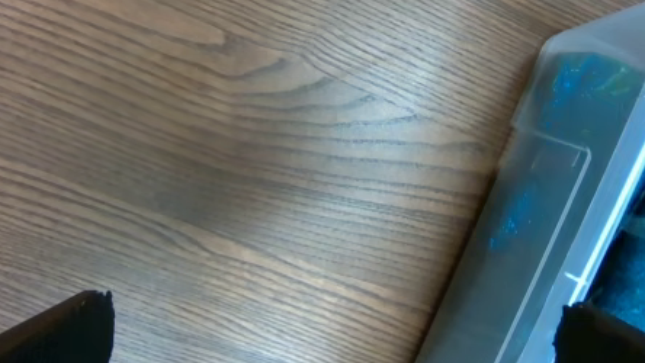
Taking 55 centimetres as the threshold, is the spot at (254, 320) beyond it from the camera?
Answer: No
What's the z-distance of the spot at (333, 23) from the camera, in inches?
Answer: 11.5 inches
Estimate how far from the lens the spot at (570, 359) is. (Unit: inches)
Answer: 3.6 inches
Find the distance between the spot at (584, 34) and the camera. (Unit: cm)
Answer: 26.4 centimetres
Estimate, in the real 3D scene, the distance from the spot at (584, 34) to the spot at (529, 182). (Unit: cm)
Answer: 9.2 centimetres
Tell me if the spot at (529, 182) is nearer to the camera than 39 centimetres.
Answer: Yes
